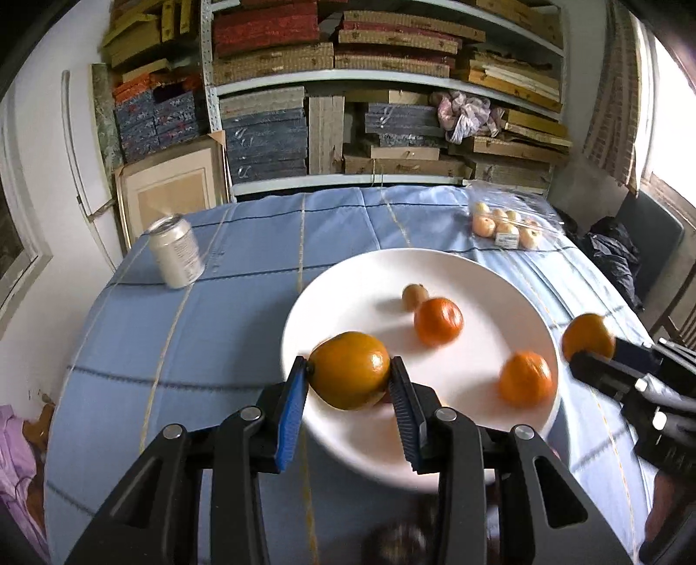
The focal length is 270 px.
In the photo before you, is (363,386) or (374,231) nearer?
(363,386)

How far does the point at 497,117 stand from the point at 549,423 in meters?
1.431

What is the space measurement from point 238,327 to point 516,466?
280 millimetres

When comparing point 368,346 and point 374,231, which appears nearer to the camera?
point 368,346

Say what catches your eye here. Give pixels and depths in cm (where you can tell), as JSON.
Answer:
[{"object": "blue checked tablecloth", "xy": [144, 335], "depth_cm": 25.8}, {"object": "white plate", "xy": [348, 287], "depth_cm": 28.6}, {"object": "orange fruit", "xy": [585, 336]}, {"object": "tangerine", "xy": [438, 320], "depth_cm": 22.4}, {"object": "small tan fruit", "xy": [413, 297], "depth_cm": 27.1}, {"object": "yellow-orange fruit", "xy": [349, 370], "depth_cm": 10.8}]

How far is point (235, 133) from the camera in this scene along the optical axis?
3.300 feet

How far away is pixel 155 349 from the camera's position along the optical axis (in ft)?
0.809

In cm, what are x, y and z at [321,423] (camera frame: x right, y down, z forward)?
(-1.9, 8.9, 17.0)

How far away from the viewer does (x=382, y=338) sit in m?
0.258

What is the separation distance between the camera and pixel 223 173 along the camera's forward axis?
1.025 meters

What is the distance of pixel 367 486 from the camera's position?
163 millimetres

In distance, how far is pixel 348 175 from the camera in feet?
3.987

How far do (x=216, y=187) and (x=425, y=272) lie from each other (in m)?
1.120

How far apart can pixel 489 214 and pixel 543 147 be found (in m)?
1.250

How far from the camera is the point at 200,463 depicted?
6.2 centimetres

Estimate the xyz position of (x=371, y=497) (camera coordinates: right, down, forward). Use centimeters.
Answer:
(1.6, 14.9, 15.6)

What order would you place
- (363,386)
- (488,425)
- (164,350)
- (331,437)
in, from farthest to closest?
(164,350)
(488,425)
(331,437)
(363,386)

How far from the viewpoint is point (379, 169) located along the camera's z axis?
47.15 inches
